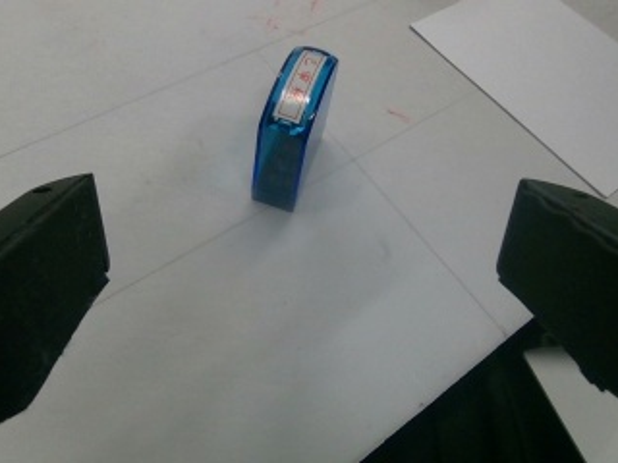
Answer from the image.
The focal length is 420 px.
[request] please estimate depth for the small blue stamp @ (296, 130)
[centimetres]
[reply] Roughly 15.3 centimetres from the viewpoint.
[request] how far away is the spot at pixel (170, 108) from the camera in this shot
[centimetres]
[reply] Around 21.5 centimetres.
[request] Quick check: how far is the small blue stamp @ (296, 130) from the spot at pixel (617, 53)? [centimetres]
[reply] I'd say 24.6 centimetres.
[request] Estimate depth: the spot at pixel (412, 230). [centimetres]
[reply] Roughly 20.2 centimetres.
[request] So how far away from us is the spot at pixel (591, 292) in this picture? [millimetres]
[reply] The depth is 74 millimetres.
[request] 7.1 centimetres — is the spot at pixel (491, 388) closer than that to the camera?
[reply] Nope.
